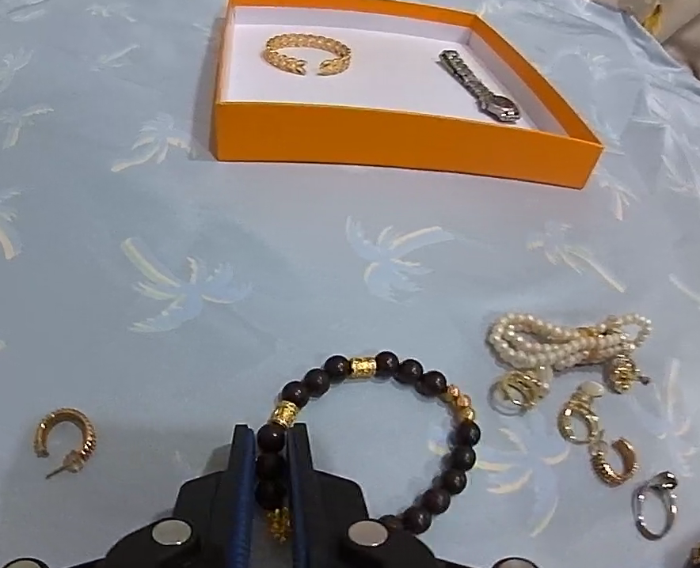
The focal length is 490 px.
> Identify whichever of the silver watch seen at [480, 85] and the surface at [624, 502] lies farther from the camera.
The silver watch seen at [480, 85].
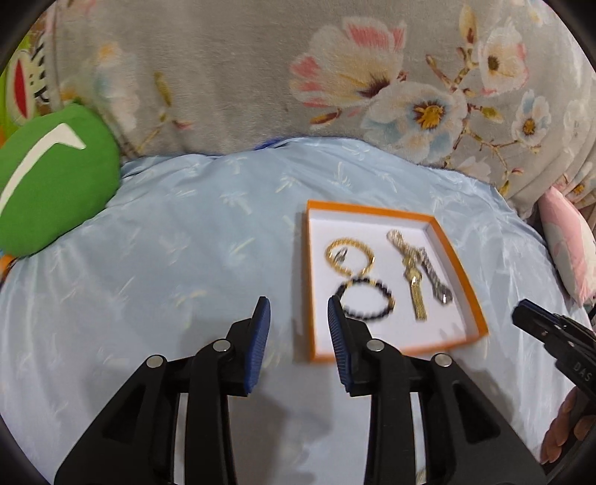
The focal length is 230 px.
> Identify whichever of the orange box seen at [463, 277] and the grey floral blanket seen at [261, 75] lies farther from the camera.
The grey floral blanket.
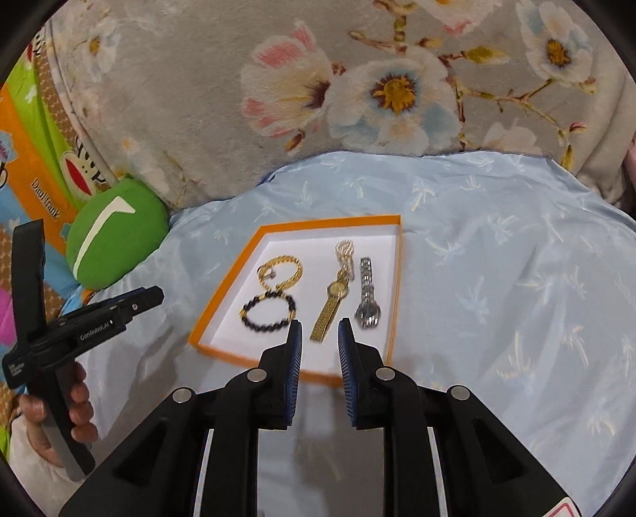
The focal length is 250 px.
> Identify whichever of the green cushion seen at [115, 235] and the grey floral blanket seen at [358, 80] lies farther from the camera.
The green cushion.
